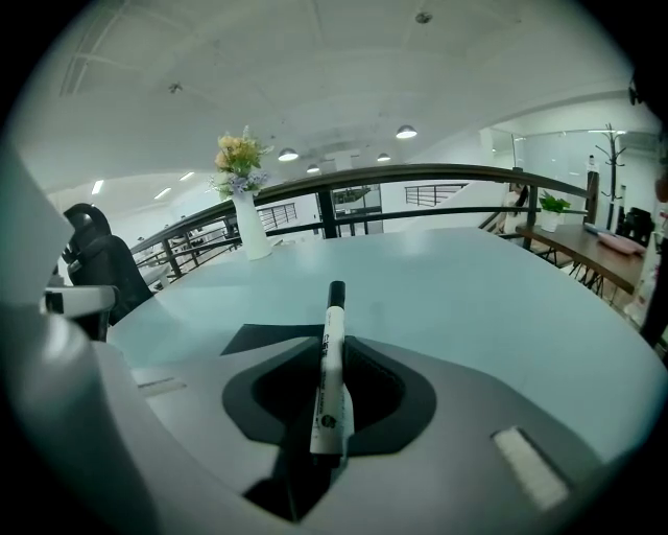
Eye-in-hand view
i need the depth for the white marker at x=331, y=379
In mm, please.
96 mm
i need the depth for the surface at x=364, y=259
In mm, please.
394 mm
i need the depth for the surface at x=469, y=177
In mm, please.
629 mm
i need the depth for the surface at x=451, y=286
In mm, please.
232 mm
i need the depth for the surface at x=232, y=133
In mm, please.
2609 mm
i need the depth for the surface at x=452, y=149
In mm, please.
3026 mm
